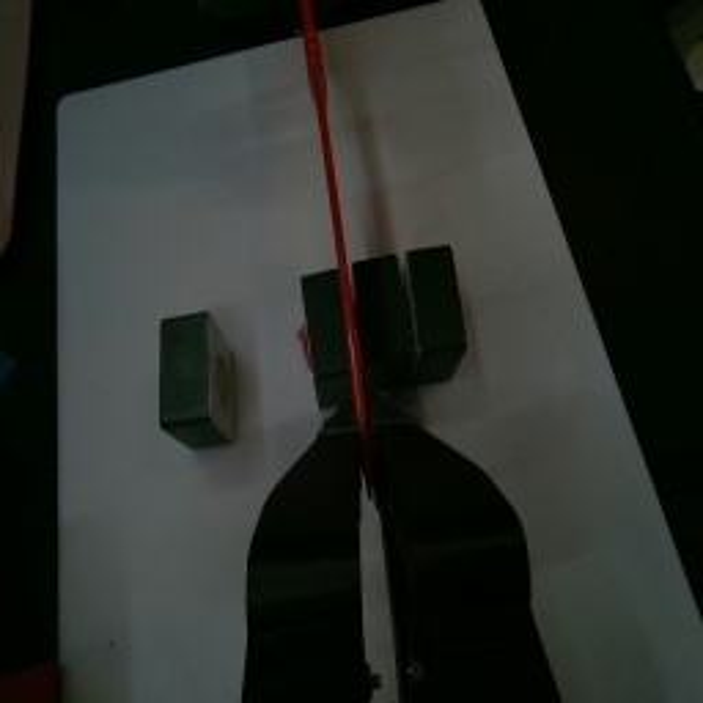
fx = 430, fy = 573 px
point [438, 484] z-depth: 9 centimeters
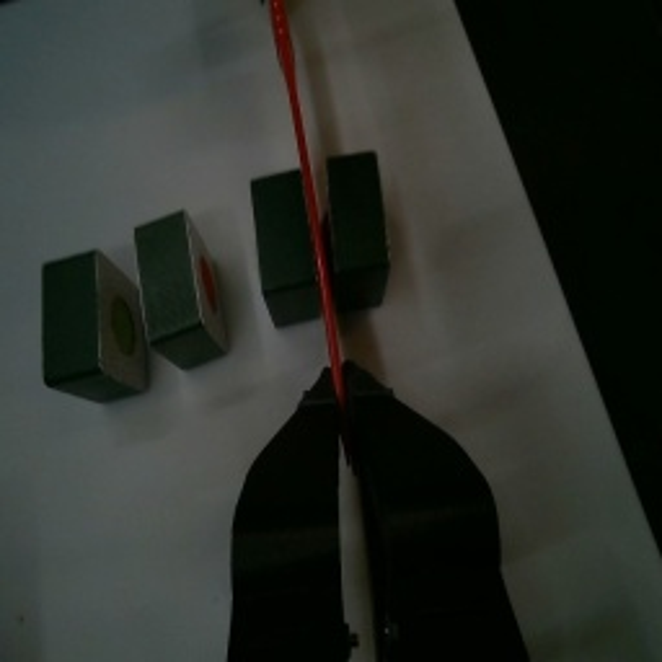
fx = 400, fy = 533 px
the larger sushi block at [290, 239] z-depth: 13 centimeters
